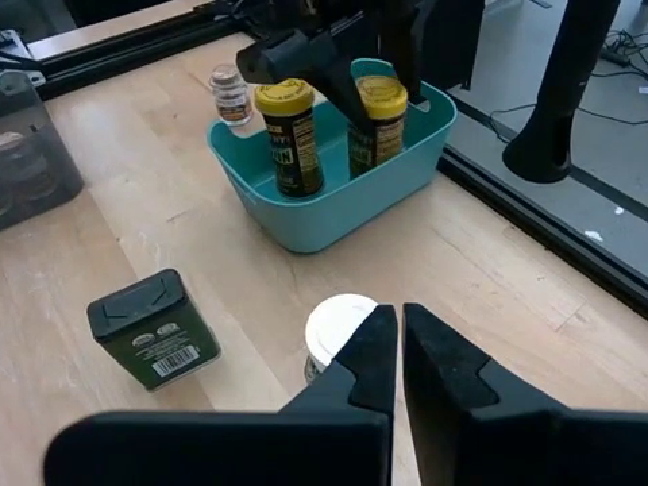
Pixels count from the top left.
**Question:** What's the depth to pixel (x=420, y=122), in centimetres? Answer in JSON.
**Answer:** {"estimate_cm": 43.7}

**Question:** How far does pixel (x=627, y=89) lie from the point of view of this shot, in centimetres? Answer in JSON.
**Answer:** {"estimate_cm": 198.5}

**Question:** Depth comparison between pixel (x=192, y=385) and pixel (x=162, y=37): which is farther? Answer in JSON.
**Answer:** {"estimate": "pixel (x=162, y=37)"}

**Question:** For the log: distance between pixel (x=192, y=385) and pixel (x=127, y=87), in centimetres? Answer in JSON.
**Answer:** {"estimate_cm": 45.3}

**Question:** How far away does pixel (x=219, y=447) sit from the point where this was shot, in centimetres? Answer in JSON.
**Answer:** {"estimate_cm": 3.6}

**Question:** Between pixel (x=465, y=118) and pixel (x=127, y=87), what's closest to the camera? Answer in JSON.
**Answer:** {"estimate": "pixel (x=127, y=87)"}

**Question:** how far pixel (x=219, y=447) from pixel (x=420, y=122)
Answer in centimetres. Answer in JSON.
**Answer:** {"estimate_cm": 43.7}

